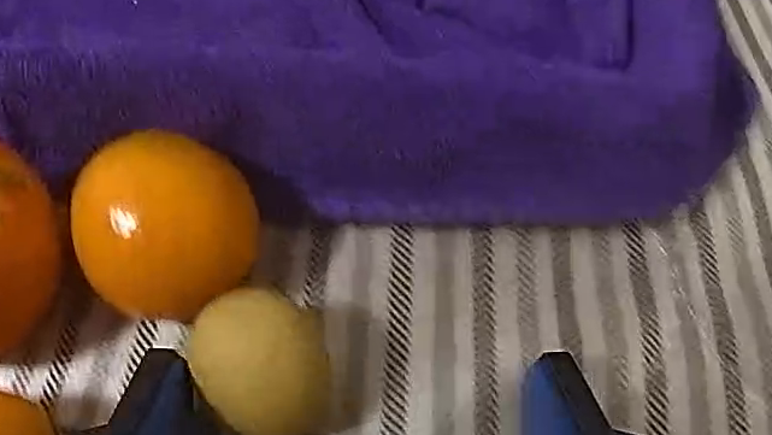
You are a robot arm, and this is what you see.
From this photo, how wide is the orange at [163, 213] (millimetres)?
33 millimetres
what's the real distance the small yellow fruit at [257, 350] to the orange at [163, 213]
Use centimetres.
3 centimetres
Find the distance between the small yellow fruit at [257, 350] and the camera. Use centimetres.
11 centimetres
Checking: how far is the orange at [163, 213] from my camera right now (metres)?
0.12 metres
